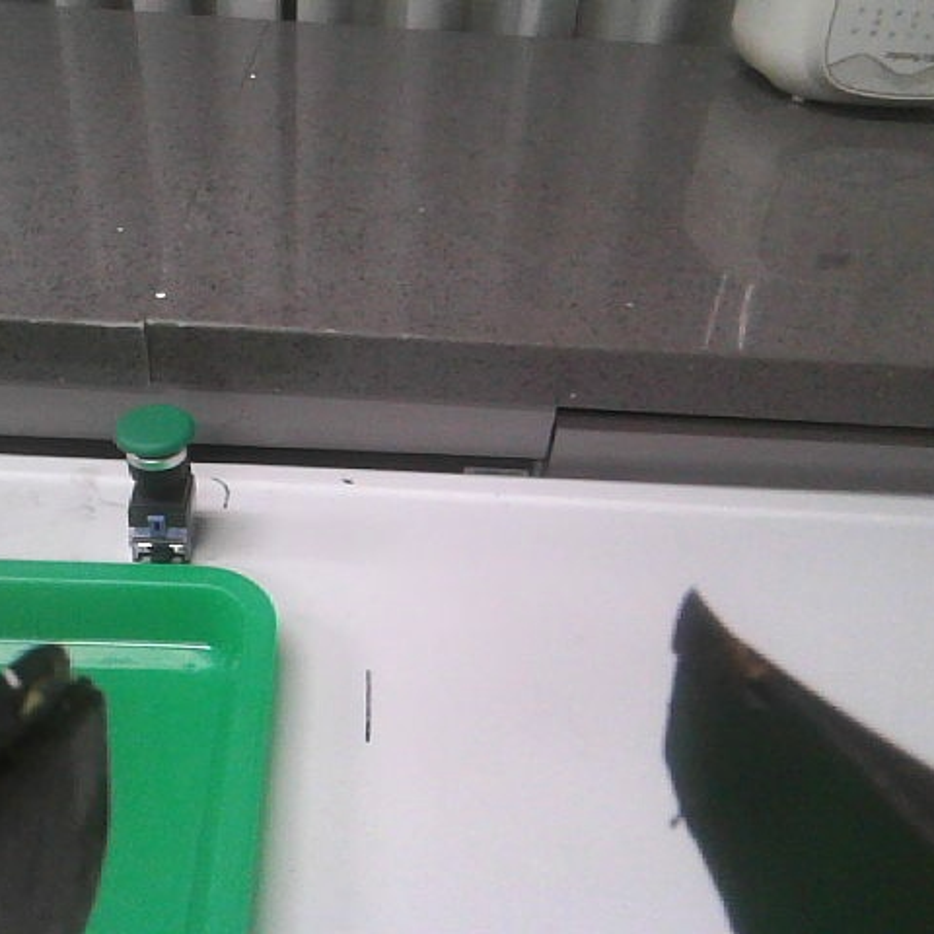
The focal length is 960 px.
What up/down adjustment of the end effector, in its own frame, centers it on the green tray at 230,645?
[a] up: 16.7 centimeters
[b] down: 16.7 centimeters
b
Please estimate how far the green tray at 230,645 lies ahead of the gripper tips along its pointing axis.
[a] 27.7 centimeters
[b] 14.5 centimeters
a
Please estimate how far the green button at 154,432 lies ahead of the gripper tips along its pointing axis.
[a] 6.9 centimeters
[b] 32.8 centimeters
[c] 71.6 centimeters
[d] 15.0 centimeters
b
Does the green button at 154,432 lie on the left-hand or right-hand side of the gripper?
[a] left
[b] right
a
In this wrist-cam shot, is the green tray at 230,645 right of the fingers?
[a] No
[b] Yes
a
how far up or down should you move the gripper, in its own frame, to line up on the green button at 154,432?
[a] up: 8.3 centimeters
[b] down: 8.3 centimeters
b
